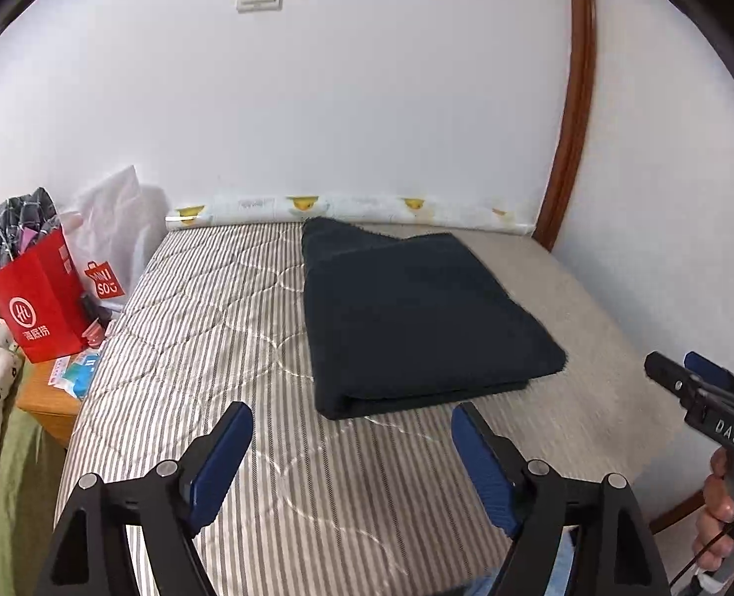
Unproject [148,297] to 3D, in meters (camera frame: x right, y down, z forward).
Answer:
(-0.329, -0.007, 0.372)

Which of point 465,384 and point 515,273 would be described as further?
point 515,273

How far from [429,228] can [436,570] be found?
2.082 ft

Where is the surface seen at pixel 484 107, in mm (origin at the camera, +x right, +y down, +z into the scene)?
(266, -428, 543)

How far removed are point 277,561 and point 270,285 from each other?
35.5 cm

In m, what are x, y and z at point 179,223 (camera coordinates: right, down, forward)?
(-0.388, -0.163, 0.536)

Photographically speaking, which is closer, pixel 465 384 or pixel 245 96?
pixel 465 384

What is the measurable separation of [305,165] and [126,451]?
0.584 m

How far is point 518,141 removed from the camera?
1.985 feet

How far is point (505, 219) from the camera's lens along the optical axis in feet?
2.360

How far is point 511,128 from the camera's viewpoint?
58.2 centimetres

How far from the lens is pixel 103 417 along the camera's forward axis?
0.212 m

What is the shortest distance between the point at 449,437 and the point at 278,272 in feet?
1.115

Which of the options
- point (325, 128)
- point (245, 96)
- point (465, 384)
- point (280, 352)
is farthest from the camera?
point (325, 128)

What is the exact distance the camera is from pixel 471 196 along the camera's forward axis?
2.272 feet

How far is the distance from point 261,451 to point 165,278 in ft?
1.121

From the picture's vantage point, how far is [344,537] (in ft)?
0.584

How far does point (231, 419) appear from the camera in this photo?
0.091 m

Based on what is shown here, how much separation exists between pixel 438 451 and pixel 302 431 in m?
0.127

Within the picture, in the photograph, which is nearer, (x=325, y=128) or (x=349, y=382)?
(x=349, y=382)

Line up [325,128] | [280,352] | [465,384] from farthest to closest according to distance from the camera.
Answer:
[325,128], [280,352], [465,384]

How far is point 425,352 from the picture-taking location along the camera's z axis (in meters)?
0.279

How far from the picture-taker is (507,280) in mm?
535
